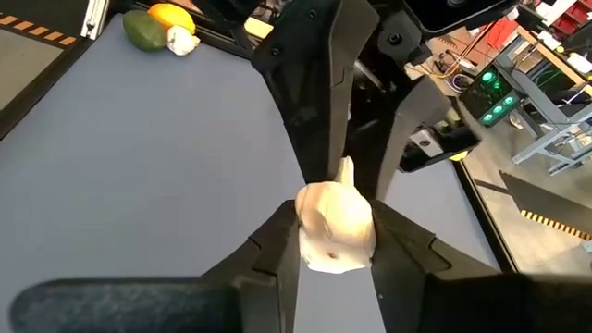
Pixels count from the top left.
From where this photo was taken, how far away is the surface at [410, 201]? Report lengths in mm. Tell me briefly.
In this image, the depth of the surface at [410, 201] is roughly 526 millimetres.
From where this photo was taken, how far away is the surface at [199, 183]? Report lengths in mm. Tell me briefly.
In this image, the depth of the surface at [199, 183] is roughly 375 millimetres.
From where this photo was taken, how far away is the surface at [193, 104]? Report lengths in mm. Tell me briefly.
In this image, the depth of the surface at [193, 104] is roughly 454 millimetres.
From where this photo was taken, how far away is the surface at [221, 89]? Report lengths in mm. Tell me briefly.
In this image, the depth of the surface at [221, 89] is roughly 504 millimetres.
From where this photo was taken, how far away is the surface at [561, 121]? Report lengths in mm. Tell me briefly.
In this image, the depth of the surface at [561, 121] is roughly 2849 millimetres.
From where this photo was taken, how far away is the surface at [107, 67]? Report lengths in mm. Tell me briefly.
In this image, the depth of the surface at [107, 67] is roughly 431 millimetres.
